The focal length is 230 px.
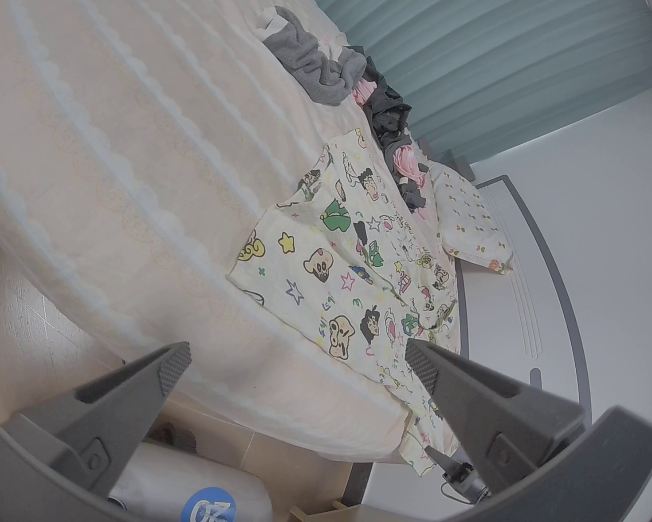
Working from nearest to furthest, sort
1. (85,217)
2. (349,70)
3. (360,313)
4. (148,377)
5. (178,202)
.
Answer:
(148,377)
(85,217)
(178,202)
(360,313)
(349,70)

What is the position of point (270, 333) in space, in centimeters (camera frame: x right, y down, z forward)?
(-4.8, 6.5, 19.7)

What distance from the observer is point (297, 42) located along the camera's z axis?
29.1cm

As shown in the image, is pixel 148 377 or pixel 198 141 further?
pixel 198 141

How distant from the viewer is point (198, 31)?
0.18 metres

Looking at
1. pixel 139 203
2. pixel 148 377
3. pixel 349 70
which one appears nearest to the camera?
pixel 148 377

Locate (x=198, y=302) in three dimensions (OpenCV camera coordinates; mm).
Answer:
(-93, 33, 154)

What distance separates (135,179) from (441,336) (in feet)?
2.12

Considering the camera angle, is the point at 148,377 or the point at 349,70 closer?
the point at 148,377

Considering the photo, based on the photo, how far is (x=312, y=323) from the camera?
0.24 m

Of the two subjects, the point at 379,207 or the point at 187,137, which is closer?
the point at 187,137

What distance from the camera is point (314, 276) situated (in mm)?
252

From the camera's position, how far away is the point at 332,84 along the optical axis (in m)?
0.38

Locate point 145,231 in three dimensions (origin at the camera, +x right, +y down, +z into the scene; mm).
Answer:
(-125, -18, 130)

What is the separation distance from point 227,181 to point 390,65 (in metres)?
1.58

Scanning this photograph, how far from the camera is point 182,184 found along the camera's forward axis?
0.509 ft

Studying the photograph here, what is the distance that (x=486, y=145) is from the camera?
1.43 metres

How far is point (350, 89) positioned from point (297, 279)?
17.61 inches

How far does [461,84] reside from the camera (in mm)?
1126

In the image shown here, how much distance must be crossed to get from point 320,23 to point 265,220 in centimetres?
96.8

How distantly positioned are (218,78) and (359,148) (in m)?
0.27

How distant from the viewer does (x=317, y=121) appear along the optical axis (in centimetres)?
34.9

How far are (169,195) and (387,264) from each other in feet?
1.16
